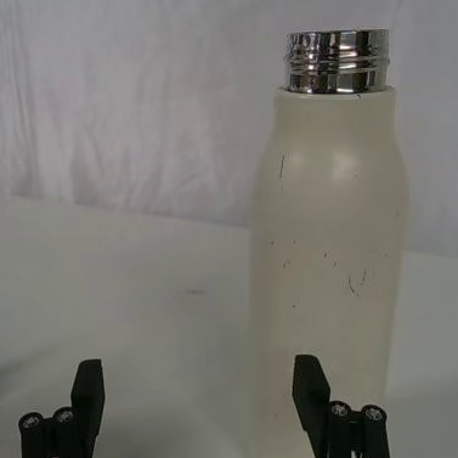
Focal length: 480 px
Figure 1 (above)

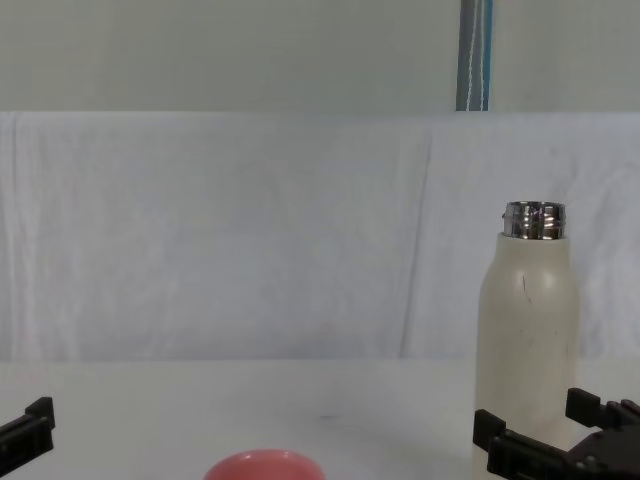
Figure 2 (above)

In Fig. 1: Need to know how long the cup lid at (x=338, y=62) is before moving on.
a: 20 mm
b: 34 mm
b
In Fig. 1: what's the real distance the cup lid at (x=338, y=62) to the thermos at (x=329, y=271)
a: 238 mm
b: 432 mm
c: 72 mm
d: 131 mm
c
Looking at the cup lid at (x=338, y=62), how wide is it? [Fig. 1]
20 mm.
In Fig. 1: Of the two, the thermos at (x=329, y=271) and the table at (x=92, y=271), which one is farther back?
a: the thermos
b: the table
b
